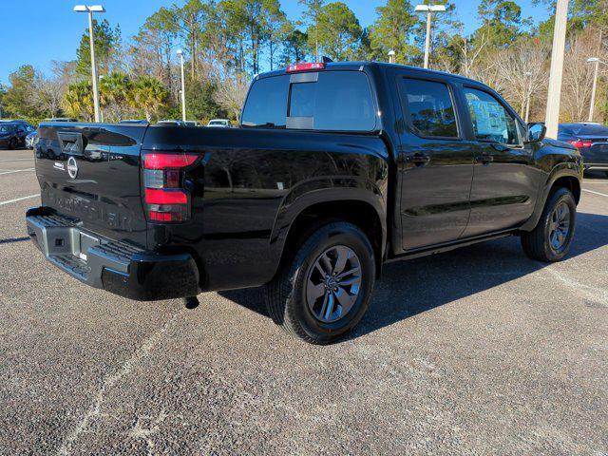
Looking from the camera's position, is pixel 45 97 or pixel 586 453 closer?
pixel 586 453

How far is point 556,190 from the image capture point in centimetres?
573

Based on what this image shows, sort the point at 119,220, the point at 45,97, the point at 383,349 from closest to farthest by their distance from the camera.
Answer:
the point at 119,220, the point at 383,349, the point at 45,97

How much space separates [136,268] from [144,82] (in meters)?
41.7

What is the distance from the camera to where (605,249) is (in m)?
6.44

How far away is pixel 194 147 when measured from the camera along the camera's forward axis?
262 centimetres

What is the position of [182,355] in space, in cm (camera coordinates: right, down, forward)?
(-77, 81, 329)

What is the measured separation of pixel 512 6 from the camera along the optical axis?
194 ft

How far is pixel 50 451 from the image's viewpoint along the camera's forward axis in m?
2.31

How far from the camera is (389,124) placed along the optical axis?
371 cm

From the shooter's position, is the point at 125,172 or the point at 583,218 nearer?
the point at 125,172

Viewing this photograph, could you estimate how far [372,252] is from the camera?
3.64 meters

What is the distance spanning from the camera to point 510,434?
2.54m

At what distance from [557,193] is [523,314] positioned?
2.12m

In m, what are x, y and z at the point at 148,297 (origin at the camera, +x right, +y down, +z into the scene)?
(-0.81, 0.37, 2.71)

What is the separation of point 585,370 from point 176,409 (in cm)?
247

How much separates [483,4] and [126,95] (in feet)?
133

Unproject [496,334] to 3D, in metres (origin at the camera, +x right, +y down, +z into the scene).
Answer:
(1.38, 0.77, 3.72)

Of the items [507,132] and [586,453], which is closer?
[586,453]

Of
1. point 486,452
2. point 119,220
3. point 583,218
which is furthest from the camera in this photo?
point 583,218

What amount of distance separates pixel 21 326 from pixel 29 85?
2676 inches

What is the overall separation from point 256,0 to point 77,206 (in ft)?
222

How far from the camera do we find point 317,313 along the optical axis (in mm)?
3443
